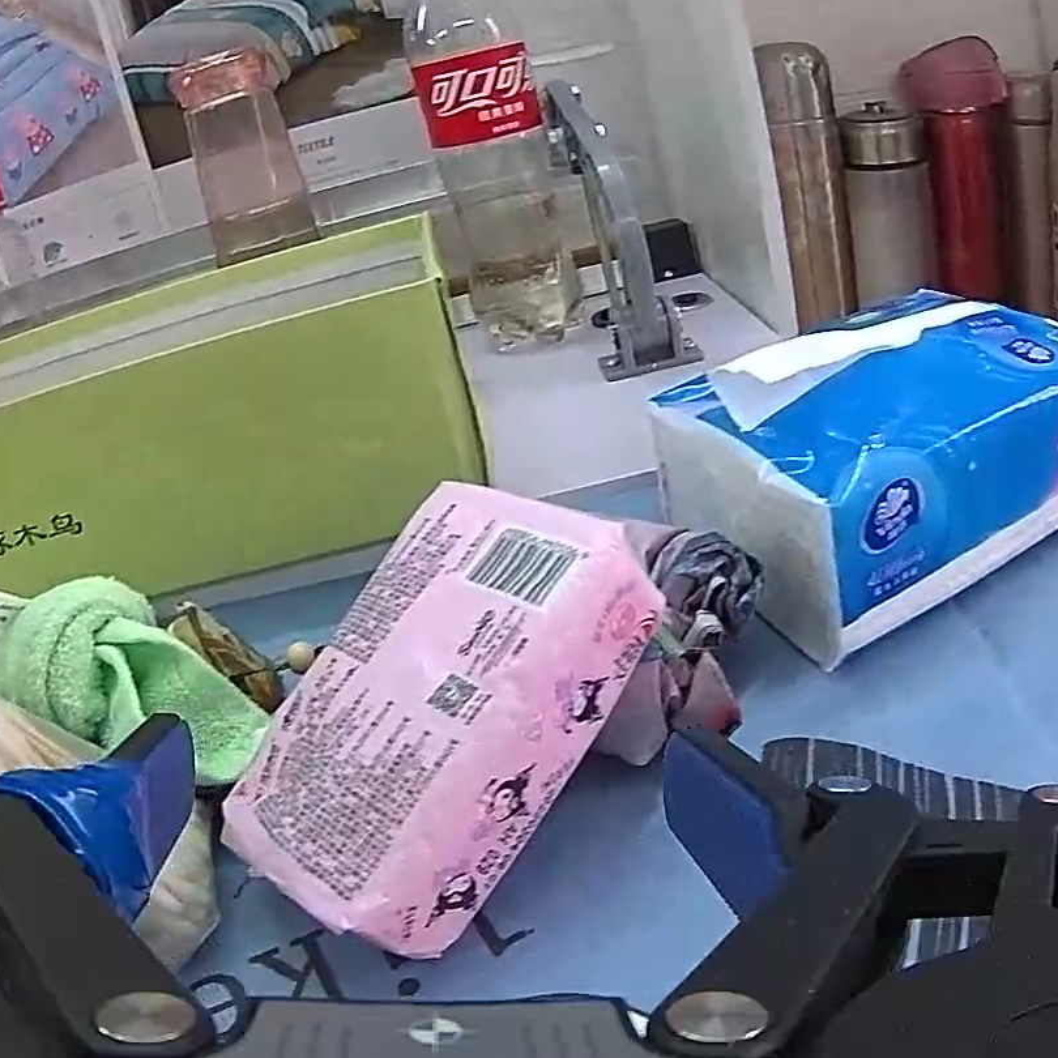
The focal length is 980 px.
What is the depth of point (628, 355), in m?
0.44
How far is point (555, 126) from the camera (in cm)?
47.5
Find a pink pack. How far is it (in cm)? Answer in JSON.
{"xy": [453, 728], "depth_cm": 20.1}
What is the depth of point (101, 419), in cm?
33.2
